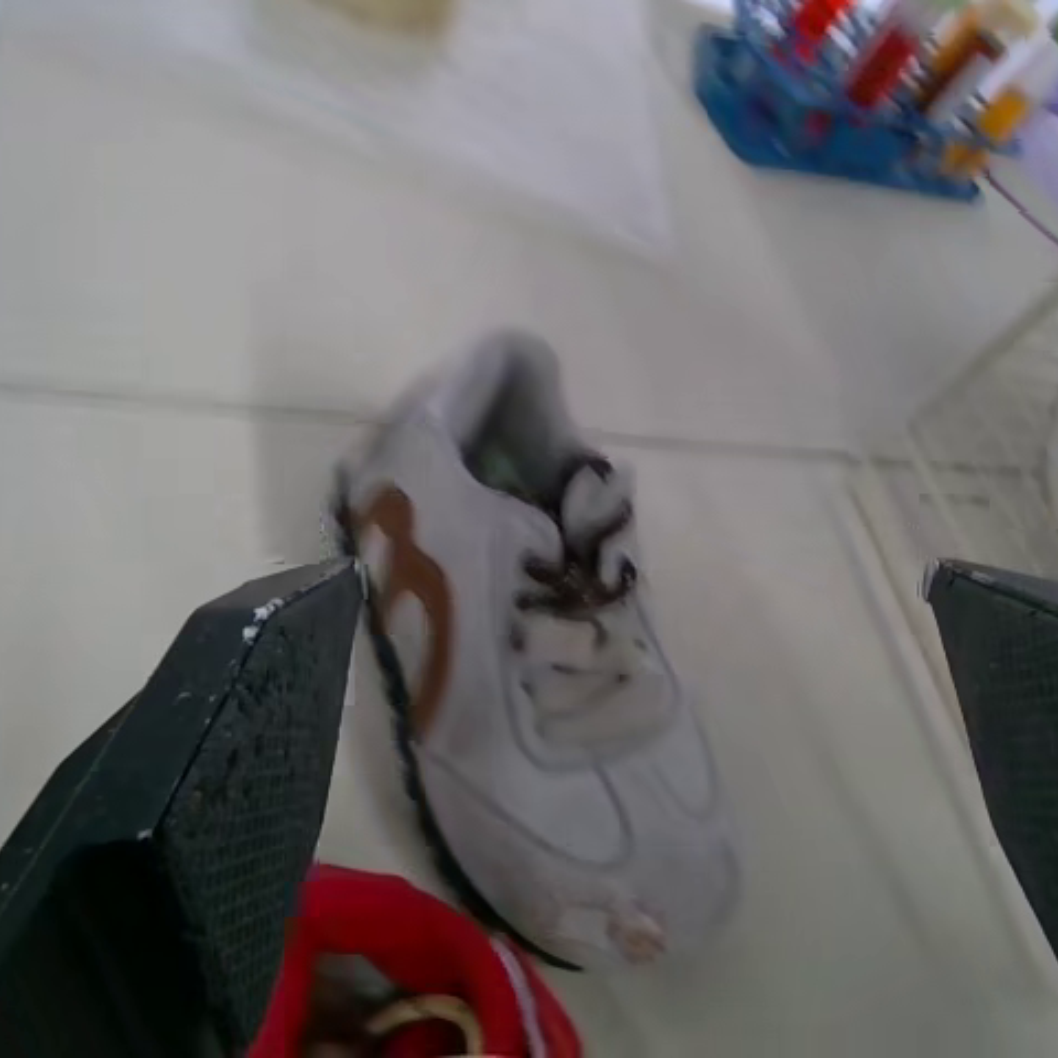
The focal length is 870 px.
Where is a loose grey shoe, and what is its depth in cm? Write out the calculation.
Location: (525, 662)
Edge pixels: (444, 369), (613, 965)
Size in pixels = sqrt((613 - 444)^2 + (965 - 369)^2) = 619 px
True size ≈ 15.3 cm
Distance = focal length * true size / size in pixels = 870 * 15.3 / 619 = 21.5 cm
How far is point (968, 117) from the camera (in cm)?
53.3
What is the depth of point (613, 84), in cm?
48.3
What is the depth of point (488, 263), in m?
0.35
